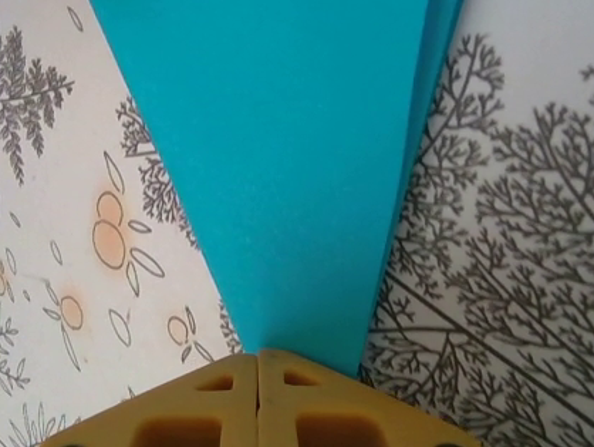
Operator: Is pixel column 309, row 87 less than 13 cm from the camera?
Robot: Yep
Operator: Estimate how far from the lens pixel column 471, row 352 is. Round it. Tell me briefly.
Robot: Maybe 8 cm.
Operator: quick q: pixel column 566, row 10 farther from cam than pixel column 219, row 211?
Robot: Nope
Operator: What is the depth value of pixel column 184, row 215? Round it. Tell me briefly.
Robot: Somewhere near 10 cm.
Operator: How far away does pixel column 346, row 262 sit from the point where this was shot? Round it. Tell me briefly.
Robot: Roughly 8 cm.
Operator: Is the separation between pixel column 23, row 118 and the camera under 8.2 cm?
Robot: Nope
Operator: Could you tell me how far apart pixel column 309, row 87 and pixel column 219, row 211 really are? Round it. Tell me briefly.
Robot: Close to 3 cm.
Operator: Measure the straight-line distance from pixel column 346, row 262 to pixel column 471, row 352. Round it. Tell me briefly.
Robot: It comes to 2 cm.
